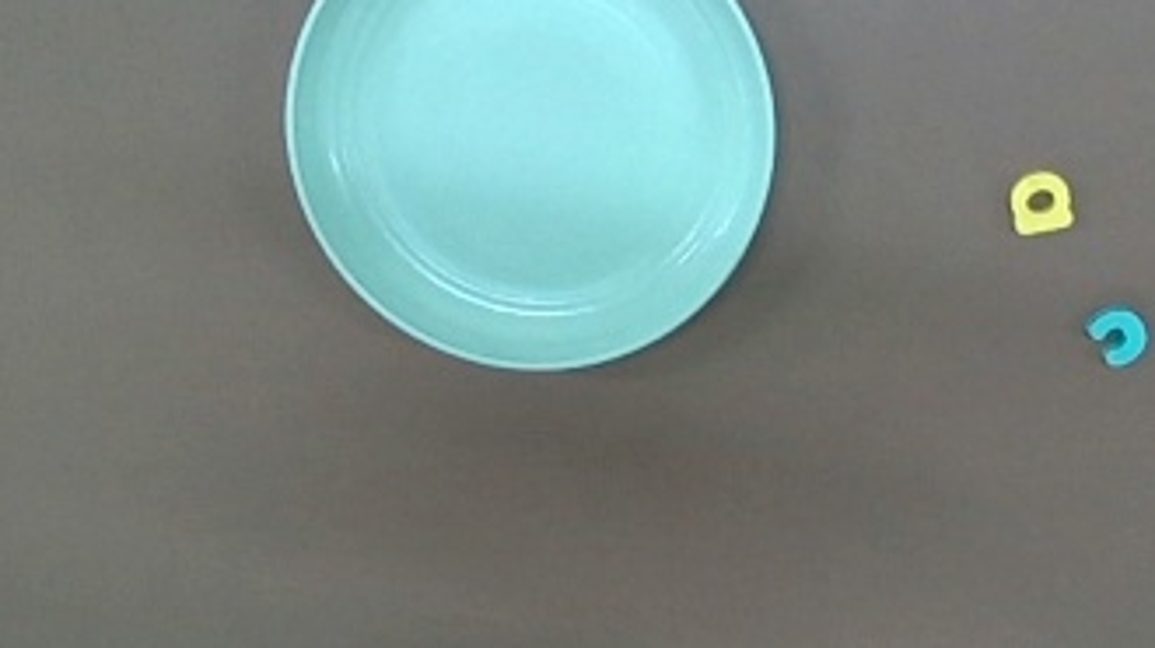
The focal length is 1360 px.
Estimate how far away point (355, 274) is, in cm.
56.2
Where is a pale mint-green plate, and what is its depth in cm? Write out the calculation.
Location: (526, 117)
Edges: (288, 127), (775, 127)
Size in pixels = 775 - 288 = 487 px
Physical size ≈ 19.7 cm
Depth = focal length × physical size / size in pixels = 1360 × 19.7 / 487 = 55.0 cm
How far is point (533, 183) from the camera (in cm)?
57.1
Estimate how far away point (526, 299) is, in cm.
58.0
